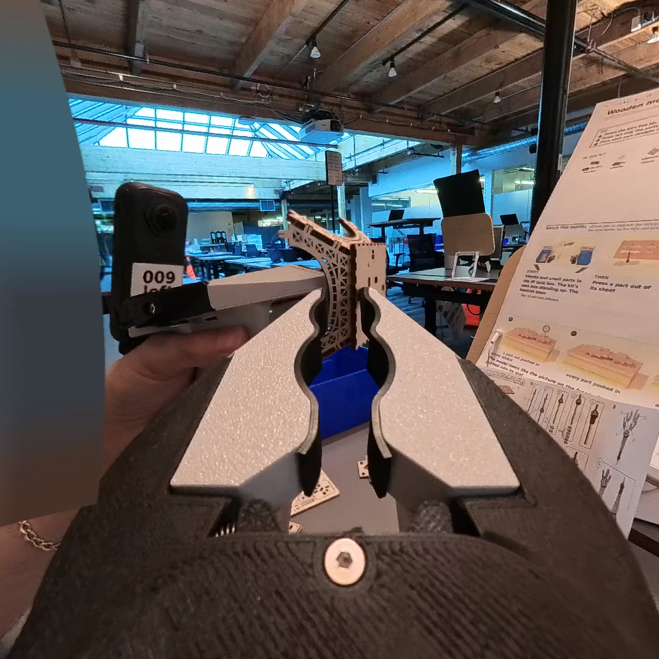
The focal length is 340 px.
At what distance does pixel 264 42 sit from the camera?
385.1 centimetres

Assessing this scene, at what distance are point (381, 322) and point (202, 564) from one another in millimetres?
77

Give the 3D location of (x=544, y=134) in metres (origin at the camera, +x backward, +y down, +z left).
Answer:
(-0.683, -0.403, -0.447)

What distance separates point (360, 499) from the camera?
1.398 feet

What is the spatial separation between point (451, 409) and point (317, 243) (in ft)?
0.280

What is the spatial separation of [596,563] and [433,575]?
0.088 ft

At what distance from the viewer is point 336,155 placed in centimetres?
355.5

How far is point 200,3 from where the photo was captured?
3.543 metres

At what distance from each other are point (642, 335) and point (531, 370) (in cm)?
11.5

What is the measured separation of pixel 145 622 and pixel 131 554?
0.042 ft

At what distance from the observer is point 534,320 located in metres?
0.436

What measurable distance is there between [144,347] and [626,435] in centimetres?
37.6

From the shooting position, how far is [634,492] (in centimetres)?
25.1

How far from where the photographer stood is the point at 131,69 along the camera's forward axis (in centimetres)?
439.7

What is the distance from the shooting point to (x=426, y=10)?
132.02 inches

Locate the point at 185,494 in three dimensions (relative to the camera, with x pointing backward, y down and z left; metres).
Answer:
(-0.064, 0.030, 0.026)

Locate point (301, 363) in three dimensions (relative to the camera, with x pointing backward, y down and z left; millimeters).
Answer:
(-95, 9, 7)

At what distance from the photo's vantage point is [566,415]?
1.142ft
